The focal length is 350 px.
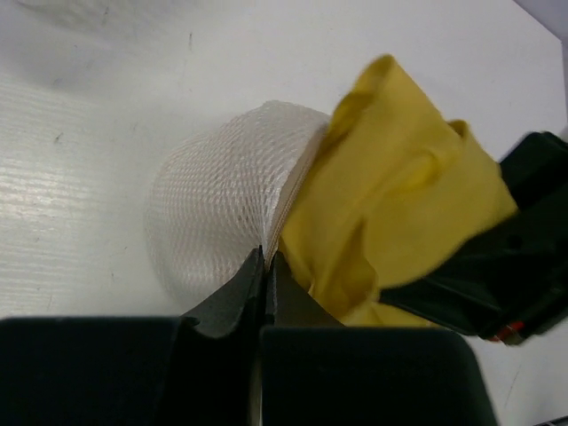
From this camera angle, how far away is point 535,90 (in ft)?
2.028

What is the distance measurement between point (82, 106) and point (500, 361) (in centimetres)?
57.1

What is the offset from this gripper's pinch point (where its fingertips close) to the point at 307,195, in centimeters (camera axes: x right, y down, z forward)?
(1.6, -2.5, -1.3)

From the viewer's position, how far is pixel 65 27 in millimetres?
246

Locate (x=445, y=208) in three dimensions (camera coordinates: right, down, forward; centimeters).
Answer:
(6.6, -0.3, 13.9)

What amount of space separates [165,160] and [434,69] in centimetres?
38.9

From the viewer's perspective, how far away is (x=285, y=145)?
5.69 inches

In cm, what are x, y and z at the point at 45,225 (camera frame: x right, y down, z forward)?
(-15.7, 0.7, 22.8)

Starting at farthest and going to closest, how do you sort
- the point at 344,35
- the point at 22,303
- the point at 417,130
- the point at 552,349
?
the point at 552,349, the point at 344,35, the point at 22,303, the point at 417,130

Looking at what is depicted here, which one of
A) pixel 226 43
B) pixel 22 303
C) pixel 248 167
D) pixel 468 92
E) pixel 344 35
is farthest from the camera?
pixel 468 92

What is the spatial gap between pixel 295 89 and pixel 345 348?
0.342 metres

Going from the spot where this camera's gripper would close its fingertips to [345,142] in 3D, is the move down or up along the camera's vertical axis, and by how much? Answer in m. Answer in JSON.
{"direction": "up", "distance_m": 0.045}

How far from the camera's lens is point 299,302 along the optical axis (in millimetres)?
88

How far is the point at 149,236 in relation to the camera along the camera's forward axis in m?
0.259

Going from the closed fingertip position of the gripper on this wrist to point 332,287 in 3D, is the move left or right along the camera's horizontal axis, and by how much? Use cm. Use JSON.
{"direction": "right", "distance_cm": 2.6}

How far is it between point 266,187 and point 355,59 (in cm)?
31.6

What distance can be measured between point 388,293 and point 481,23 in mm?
563

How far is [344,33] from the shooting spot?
388mm

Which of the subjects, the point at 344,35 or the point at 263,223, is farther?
the point at 344,35

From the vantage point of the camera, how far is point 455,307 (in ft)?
0.630

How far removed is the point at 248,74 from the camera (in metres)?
0.319

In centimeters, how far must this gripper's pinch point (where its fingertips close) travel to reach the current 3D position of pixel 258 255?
1.6

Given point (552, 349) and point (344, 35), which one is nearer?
point (344, 35)

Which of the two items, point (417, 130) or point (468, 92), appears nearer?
point (417, 130)

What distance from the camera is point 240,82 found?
313 mm

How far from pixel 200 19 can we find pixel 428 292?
0.285 m

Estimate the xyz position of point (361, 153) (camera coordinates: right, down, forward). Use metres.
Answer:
(0.029, -0.023, 0.127)
